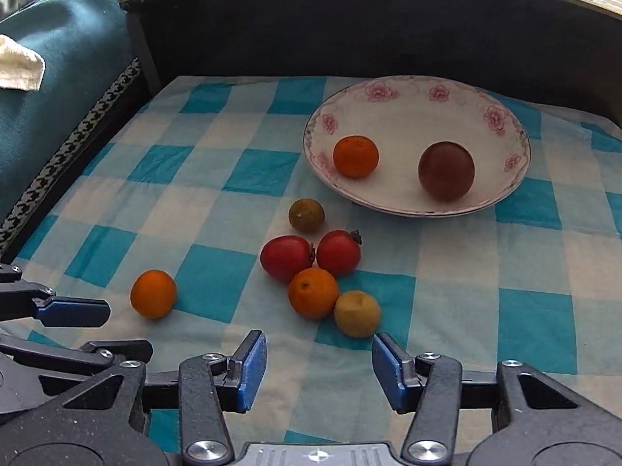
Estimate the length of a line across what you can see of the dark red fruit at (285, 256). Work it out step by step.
True size ≈ 3.3 cm
Opposite edges: (266, 271), (307, 241)
Size in pixels = √((307 - 266)² + (271 - 241)²) = 51 px
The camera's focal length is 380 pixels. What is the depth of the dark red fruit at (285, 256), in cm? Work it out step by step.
Distance from the camera = focal length · true size / size in pixels = 380 · 3.3 / 51 = 24.6 cm
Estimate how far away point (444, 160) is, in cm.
24.3
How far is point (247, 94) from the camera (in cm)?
39.2
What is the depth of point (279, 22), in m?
0.344
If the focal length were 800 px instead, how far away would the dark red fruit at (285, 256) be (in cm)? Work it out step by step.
Distance from the camera = focal length · true size / size in pixels = 800 · 3.3 / 51 = 51.8 cm
